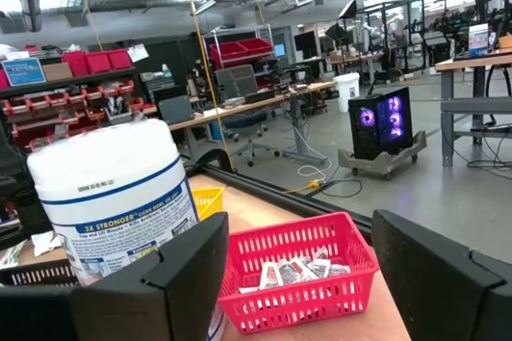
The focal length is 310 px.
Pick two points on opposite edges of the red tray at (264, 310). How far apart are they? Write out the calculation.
Physical span ≈ 11.4 cm
Edges: (286, 223), (305, 322)
Span in pixels = √((305 - 286)² + (322 - 223)²) = 101 px
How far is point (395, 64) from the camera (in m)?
4.57
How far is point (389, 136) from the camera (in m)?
2.62
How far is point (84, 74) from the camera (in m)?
1.83
